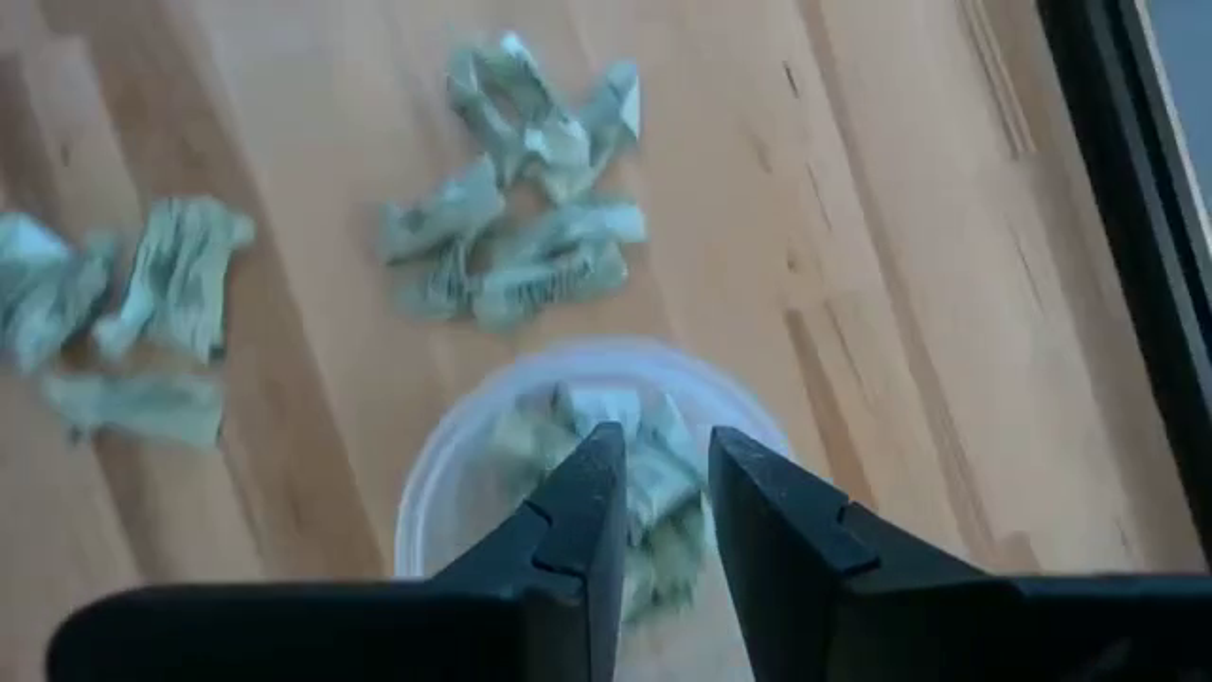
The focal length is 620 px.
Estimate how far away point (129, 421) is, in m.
0.23
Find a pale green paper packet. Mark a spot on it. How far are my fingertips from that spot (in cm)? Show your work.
Where the fingertips would meet: pixel (676, 448), depth ≈ 10.9 cm
Pale green paper packet: pixel (158, 406), depth ≈ 23.0 cm
Forward = object depth - fingertip depth = 23.0 - 10.9 = 12.1 cm
Right of the fingertips ≈ -18.3 cm
Down from the fingertips ≈ 0.5 cm
Total distance = √(forward² + right² + down²) = √(12.1² + (-18.3)² + 0.5²) = 21.9 cm
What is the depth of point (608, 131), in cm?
23.3
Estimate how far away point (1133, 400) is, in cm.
25.2
